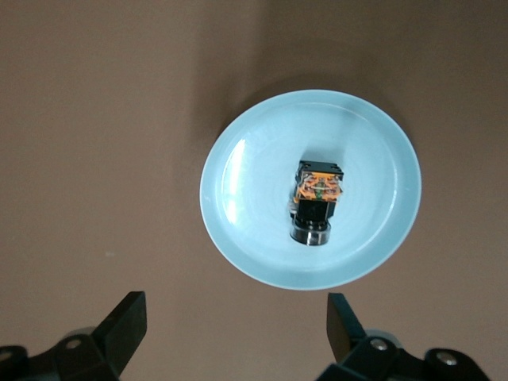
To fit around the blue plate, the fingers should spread 7 in.
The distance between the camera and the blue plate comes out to 10 in.
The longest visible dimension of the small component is 3 in.
